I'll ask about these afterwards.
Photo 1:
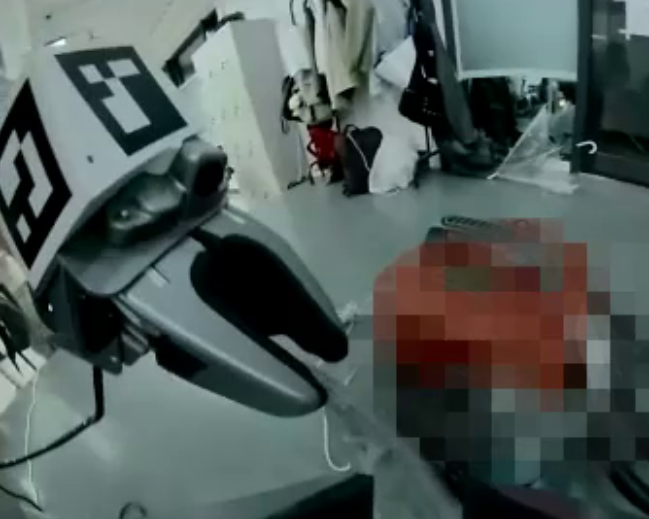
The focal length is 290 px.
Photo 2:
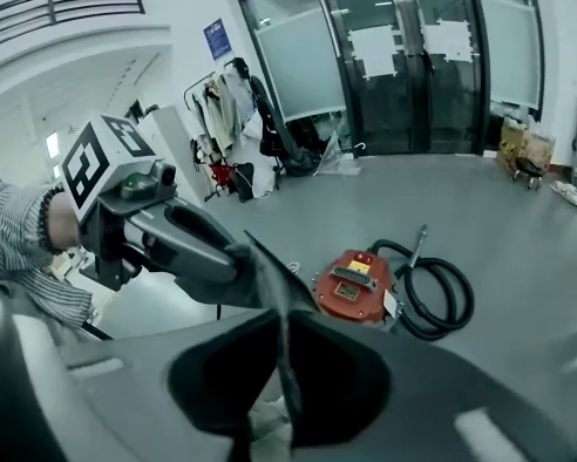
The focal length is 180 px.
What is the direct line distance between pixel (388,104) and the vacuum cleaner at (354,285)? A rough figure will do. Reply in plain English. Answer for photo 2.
Taking depth into account, pixel (388,104) and the vacuum cleaner at (354,285) are 2.2 meters apart.

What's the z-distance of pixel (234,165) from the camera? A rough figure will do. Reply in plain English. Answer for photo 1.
From where the picture was taken, pixel (234,165) is about 3.4 meters away.

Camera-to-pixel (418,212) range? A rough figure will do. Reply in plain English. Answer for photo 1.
The range from the camera to pixel (418,212) is 1.5 meters.

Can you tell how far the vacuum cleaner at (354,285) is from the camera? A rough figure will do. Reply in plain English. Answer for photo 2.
Along the camera's viewing axis, the vacuum cleaner at (354,285) is 0.5 meters out.

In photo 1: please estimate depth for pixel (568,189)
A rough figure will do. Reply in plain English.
The range from the camera to pixel (568,189) is 1.3 meters.

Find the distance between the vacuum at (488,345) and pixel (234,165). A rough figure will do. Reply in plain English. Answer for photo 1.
Between the vacuum at (488,345) and pixel (234,165), the distance is 3.5 meters.

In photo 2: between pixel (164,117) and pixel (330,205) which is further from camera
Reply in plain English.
Checking pixel (164,117) against pixel (330,205), the farther from the camera turns out to be pixel (164,117).

